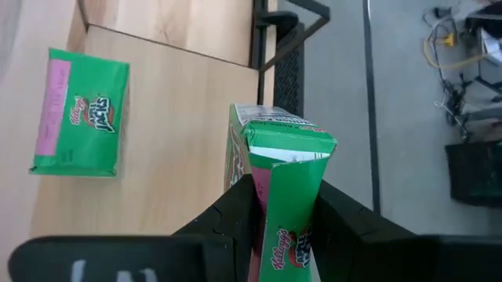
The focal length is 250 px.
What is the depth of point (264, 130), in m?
0.082
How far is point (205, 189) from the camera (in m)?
0.290
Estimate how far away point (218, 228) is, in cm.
6.2
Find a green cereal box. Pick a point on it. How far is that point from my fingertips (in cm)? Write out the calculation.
Where the fingertips would meet: at (278, 185), depth ≈ 10.9 cm
Green cereal box: at (79, 128), depth ≈ 13.5 cm
Forward = object depth - fingertip depth = 13.5 - 10.9 = 2.6 cm
Right of the fingertips ≈ -10.5 cm
Down from the fingertips ≈ -2.6 cm
Distance = √(forward² + right² + down²) = √(2.6² + (-10.5)² + (-2.6)²) = 11.1 cm
